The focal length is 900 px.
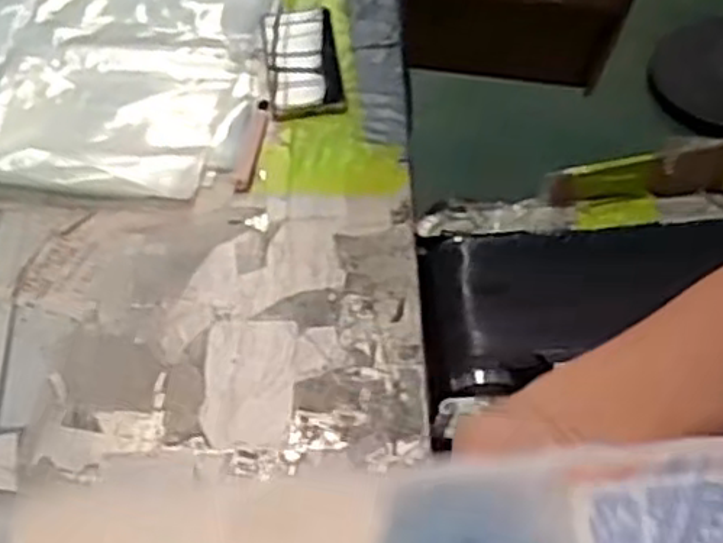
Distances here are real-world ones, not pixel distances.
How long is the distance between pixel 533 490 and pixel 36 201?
64.0cm

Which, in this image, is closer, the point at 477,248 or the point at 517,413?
the point at 517,413

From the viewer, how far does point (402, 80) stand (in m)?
0.982

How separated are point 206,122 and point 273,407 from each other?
347mm

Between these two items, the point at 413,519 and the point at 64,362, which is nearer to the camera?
the point at 413,519

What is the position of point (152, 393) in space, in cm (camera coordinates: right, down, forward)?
(-17.0, 9.9, 71.8)

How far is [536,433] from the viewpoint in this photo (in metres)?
0.513

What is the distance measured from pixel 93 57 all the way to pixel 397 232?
38.9 cm

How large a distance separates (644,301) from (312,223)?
29.6 centimetres

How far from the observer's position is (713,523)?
1.244 ft

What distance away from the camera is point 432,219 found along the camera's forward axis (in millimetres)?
840

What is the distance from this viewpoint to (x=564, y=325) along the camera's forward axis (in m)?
0.778

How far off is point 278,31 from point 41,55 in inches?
9.92

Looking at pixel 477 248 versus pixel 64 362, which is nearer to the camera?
pixel 64 362

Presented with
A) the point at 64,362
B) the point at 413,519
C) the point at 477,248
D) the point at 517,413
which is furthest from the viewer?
the point at 477,248

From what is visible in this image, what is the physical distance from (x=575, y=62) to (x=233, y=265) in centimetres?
88.2

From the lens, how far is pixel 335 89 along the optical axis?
3.125 ft

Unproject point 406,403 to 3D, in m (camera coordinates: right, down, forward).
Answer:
(0.035, 0.106, 0.718)

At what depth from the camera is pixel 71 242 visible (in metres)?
0.831

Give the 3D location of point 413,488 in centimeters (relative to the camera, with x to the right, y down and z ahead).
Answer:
(1.9, 8.0, 32.8)

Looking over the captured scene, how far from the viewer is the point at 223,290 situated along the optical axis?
791mm

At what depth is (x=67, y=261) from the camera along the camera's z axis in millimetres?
818

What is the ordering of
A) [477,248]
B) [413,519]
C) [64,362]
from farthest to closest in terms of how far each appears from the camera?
[477,248]
[64,362]
[413,519]
